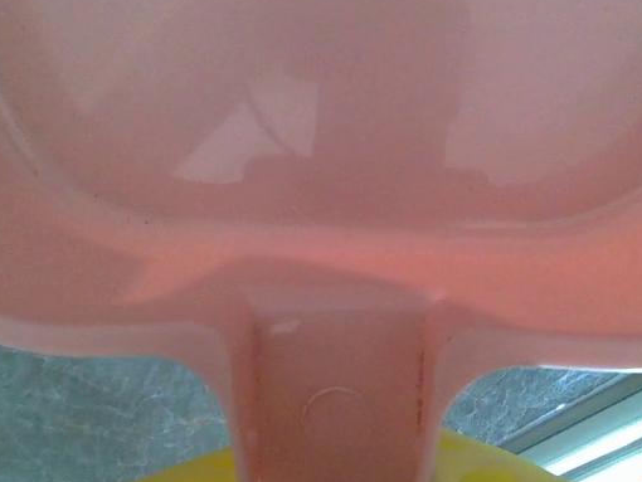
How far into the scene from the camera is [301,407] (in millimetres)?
61

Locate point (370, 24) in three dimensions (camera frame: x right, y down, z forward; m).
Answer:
(0.007, -0.032, 0.075)

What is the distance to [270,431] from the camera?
61mm

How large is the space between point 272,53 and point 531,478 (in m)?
0.072

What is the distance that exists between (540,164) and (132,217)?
6.7 cm

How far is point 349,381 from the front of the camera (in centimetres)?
6.0

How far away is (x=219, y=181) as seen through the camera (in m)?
0.082

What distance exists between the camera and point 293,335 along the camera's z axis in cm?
5.9

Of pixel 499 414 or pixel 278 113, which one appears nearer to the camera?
pixel 278 113

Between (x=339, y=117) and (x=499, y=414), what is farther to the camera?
(x=499, y=414)

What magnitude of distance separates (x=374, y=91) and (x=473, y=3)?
19 mm

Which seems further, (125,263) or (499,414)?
(499,414)

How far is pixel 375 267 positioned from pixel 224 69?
0.039 metres

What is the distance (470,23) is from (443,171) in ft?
0.072

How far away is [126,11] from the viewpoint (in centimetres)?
7.7

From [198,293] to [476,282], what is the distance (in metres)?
0.037

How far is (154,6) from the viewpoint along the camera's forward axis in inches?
3.03

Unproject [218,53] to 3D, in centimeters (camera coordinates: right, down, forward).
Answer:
(-1.6, -2.9, 7.8)

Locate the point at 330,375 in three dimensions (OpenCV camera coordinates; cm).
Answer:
(0.1, 1.6, 6.0)

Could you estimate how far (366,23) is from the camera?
75 mm

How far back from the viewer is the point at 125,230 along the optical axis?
80mm
